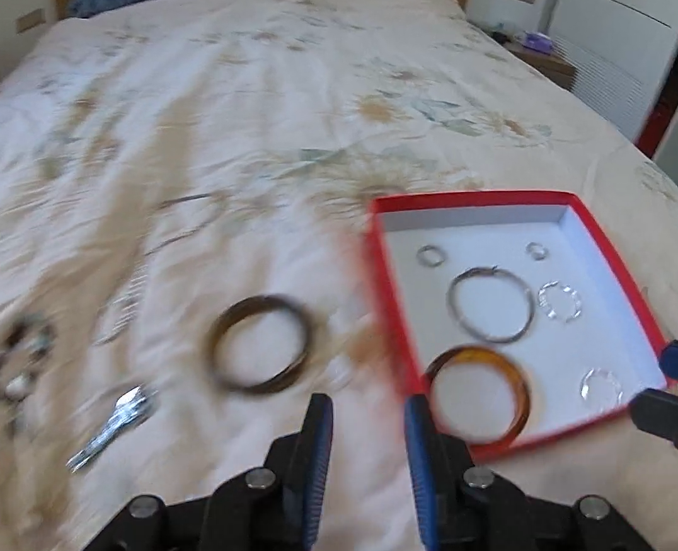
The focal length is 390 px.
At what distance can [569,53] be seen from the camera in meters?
1.410

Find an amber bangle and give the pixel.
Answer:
(479, 399)

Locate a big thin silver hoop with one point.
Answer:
(491, 304)

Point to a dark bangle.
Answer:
[260, 343]

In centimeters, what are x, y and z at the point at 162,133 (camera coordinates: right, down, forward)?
(-20.4, -16.4, 39.2)

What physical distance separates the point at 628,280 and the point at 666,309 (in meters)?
0.099

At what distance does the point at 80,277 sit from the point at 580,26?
2046 mm

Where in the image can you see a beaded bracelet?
[21, 362]

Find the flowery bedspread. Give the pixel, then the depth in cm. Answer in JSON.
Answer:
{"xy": [248, 99], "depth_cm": 48.8}

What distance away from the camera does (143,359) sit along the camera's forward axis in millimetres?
241

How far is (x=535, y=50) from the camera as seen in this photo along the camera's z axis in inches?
55.59

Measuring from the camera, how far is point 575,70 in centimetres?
138.0

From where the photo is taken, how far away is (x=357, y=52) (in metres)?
0.686

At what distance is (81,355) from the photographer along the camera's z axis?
0.780 feet

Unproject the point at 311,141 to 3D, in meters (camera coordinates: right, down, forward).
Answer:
(-0.032, -0.150, 0.417)

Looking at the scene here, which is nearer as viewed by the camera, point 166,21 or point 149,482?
point 149,482

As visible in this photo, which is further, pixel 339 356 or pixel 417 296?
pixel 417 296

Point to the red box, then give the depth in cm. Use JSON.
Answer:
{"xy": [604, 258], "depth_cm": 28.5}

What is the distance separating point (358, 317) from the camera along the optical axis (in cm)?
26.3

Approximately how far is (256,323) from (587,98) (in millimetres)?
1831

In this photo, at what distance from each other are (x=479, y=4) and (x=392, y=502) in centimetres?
205.6

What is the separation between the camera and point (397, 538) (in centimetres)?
17.6
